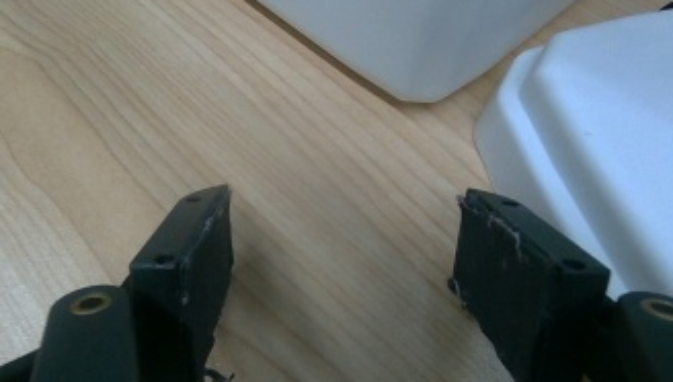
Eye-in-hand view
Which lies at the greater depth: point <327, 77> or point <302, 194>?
point <327, 77>

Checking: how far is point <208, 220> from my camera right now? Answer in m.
0.08

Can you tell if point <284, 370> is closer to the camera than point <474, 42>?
Yep.

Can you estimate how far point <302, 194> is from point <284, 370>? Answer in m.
0.05

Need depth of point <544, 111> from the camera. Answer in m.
0.11

